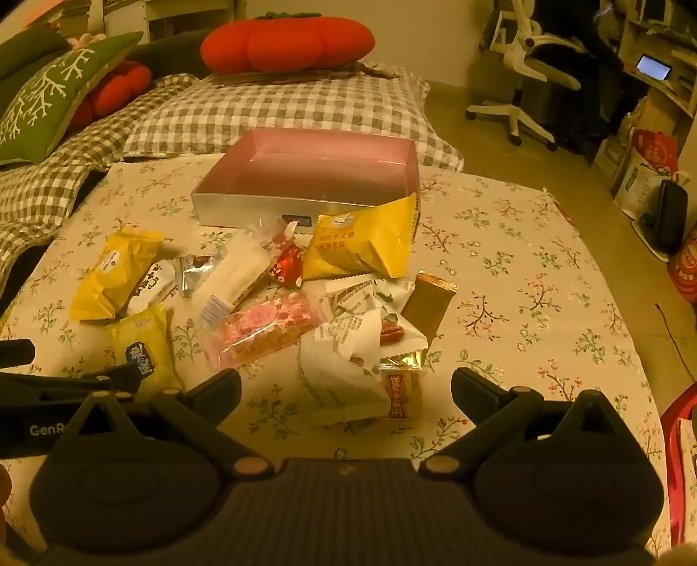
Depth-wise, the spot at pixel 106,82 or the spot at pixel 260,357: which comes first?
It looks like the spot at pixel 260,357 is nearer.
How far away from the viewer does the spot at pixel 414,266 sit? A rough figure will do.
It's 13 in away.
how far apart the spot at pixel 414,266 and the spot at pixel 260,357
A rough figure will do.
They're about 7 in apart.
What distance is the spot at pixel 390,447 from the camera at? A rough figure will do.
8 in.
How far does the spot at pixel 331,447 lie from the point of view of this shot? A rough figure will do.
The camera is 8 in from the spot at pixel 331,447.
